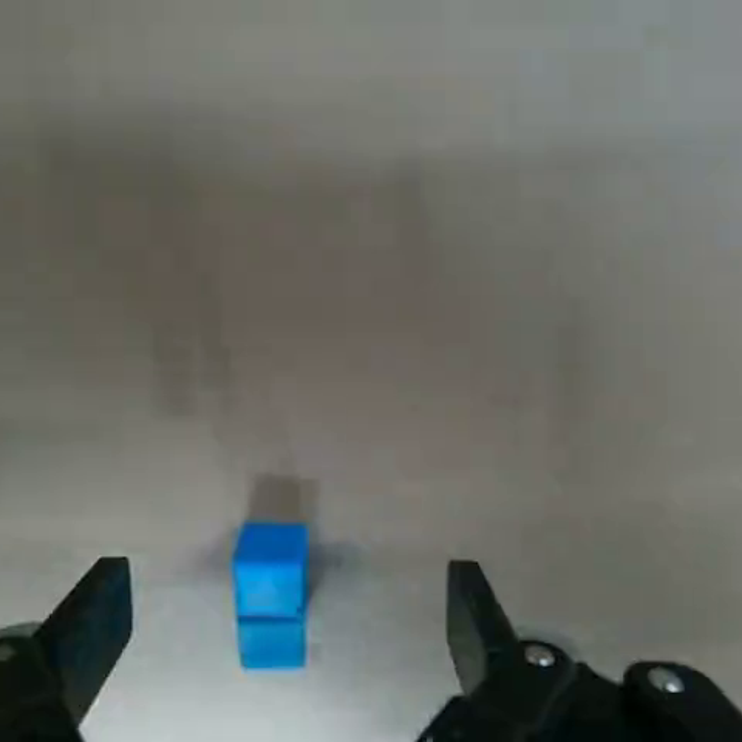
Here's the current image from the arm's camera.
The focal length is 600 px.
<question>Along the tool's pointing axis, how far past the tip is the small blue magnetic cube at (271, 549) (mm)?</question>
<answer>18 millimeters</answer>
